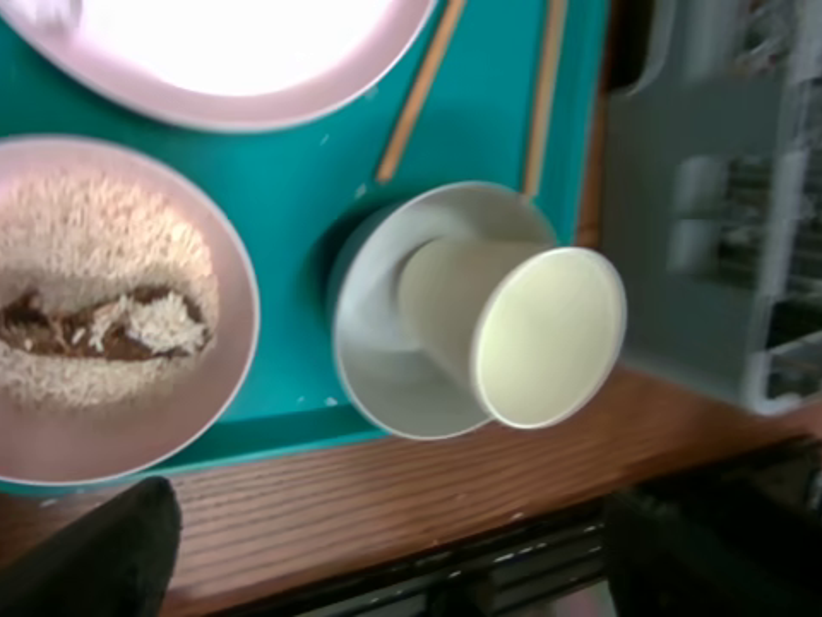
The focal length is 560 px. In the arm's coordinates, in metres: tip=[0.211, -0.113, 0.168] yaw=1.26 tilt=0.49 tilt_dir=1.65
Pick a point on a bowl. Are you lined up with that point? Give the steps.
Bowl: at (33, 448)
Going straight down, the gripper lands at: (236, 310)
Gap right in the image ≈ -0.074 m
Gap up in the image ≈ -0.045 m
Image right, in the arm's axes = (cos(yaw), sin(yaw)) = (cos(1.26), sin(1.26)) = (0.306, 0.952)
Image up, in the arm's axes = (-sin(yaw), cos(yaw)) = (-0.952, 0.306)
Move = gap right × image right + gap up × image up = -0.074 × (0.306, 0.952) + (-0.045) × (-0.952, 0.306) = (0.020, -0.084) m
Target = tip + move = (0.211, -0.113) + (0.020, -0.084) = (0.231, -0.197) m
Distance to move = √(0.020² + (-0.084)²) = 0.086 m
Lined up (within 0.02 m)? 0.086 ≥ 0.02, so no
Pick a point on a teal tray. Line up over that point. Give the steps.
Teal tray: at (286, 179)
Going straight down, the gripper lands at: (236, 310)
Gap right in the image ≈ 0.031 m
Gap up in the image ≈ 0.047 m
Image right, in the arm's axes = (cos(yaw), sin(yaw)) = (cos(1.26), sin(1.26)) = (0.306, 0.952)
Image up, in the arm's axes = (-sin(yaw), cos(yaw)) = (-0.952, 0.306)
Move = gap right × image right + gap up × image up = 0.031 × (0.306, 0.952) + 0.047 × (-0.952, 0.306) = (-0.035, 0.044) m
Target = tip + move = (0.211, -0.113) + (-0.035, 0.044) = (0.176, -0.069) m
Distance to move = √((-0.035)² + 0.044²) = 0.056 m
Already lined up (within 0.02 m)? 0.056 ≥ 0.02, so no
